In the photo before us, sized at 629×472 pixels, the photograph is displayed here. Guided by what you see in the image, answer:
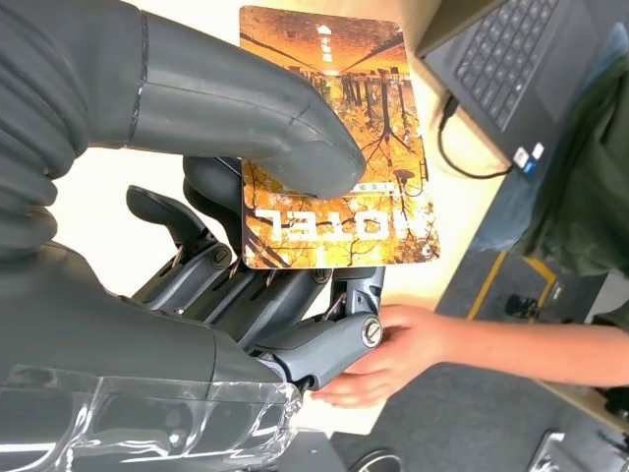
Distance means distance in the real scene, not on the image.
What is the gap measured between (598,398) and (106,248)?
2092 millimetres

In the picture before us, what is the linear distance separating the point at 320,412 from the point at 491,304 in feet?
5.599

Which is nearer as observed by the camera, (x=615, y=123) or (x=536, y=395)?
(x=615, y=123)

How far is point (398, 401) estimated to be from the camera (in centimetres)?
171.8

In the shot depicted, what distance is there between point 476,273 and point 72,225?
1.773 meters

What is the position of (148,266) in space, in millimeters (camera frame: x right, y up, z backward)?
(-118, -22, -311)

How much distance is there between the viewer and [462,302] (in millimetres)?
1821

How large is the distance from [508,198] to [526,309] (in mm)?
1429

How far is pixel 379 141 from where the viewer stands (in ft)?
0.428

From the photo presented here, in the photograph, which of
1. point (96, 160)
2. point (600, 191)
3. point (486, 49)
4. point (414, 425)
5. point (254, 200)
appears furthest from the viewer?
point (414, 425)

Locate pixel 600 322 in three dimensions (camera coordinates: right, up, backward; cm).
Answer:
(37.0, -11.1, -51.5)

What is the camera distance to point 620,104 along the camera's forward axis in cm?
64.6

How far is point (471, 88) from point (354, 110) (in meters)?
0.330

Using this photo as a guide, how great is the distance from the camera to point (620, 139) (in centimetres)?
63.5

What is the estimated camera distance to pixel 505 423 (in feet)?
7.320

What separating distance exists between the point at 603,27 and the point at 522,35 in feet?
0.596

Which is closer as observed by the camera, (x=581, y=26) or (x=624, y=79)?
(x=581, y=26)

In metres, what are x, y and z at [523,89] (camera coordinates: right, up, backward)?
(0.233, 0.163, -0.455)

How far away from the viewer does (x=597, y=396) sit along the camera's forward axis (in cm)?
172.1

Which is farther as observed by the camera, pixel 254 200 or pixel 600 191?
pixel 600 191

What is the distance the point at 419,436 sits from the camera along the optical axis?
1.856 metres

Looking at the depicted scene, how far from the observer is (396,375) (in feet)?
1.404

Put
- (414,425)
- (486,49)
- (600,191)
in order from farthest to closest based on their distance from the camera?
(414,425), (600,191), (486,49)
